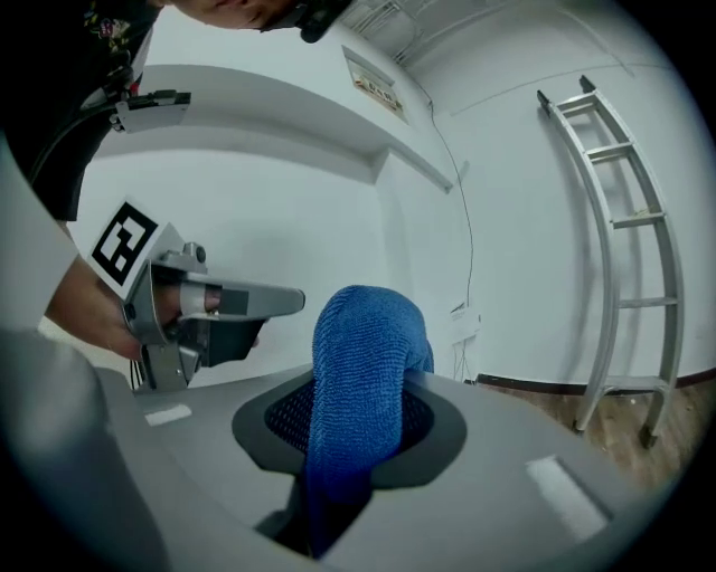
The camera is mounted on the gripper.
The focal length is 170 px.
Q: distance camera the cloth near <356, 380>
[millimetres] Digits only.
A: 66
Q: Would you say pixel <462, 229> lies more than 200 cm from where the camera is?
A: no
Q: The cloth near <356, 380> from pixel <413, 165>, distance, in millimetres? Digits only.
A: 929
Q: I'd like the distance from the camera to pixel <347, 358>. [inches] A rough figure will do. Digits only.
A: 3
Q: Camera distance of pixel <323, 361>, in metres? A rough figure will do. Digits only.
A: 0.07
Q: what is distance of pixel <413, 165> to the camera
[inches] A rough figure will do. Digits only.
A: 28
